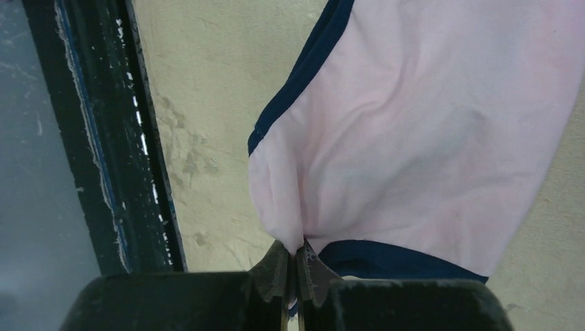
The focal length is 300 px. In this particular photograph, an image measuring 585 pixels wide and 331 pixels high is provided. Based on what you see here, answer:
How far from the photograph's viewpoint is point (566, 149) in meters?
0.143

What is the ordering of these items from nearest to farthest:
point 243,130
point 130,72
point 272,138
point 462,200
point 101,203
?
point 272,138, point 462,200, point 243,130, point 130,72, point 101,203

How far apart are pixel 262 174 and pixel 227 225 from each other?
0.131m

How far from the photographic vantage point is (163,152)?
256 millimetres

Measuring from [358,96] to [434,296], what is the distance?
0.124 metres

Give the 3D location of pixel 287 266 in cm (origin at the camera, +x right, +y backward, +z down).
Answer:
(-0.3, -9.9, 3.2)

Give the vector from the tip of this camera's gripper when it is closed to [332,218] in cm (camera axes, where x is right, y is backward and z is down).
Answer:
(2.0, -0.8, -1.1)

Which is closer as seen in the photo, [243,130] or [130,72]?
[243,130]

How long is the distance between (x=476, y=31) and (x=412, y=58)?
29mm

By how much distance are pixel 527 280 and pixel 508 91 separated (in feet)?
0.352

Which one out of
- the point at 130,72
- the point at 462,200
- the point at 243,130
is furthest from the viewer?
the point at 130,72

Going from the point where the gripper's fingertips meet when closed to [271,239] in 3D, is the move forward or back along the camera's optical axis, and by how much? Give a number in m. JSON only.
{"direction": "forward", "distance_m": 0.089}

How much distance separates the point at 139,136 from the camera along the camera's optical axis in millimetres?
258

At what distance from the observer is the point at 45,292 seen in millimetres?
413

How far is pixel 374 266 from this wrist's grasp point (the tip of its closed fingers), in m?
0.054

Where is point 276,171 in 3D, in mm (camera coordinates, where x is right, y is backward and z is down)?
(-9, -132, 1)

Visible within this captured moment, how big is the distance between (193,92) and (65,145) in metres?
0.173

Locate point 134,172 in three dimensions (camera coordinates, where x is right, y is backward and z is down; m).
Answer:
(-0.149, -0.272, 0.003)

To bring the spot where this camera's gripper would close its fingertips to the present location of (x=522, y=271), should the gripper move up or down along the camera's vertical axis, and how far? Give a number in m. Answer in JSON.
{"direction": "down", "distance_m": 0.021}

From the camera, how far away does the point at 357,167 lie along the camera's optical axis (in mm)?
148

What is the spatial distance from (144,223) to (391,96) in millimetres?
255

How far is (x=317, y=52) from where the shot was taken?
0.142 metres

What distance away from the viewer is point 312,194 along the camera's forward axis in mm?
149

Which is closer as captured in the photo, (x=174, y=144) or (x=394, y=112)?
(x=394, y=112)

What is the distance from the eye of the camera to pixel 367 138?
0.480ft

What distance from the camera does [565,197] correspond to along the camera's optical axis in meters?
0.149
